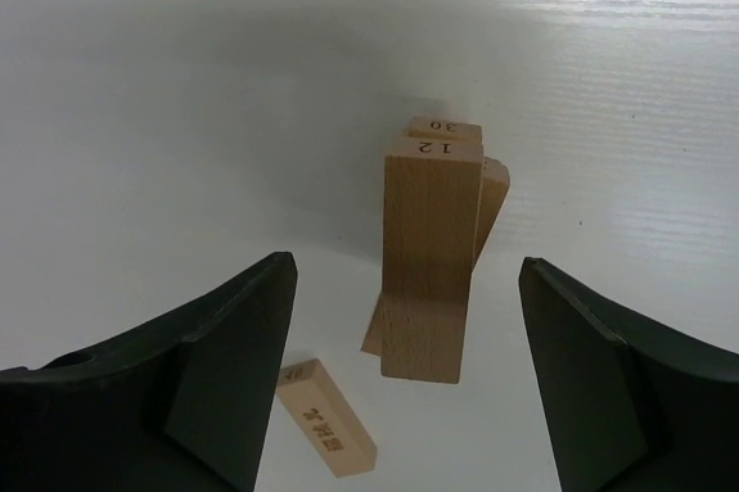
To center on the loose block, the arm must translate left.
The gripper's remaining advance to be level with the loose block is 0.6 centimeters.
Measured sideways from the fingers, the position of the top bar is 0.8 centimeters right.
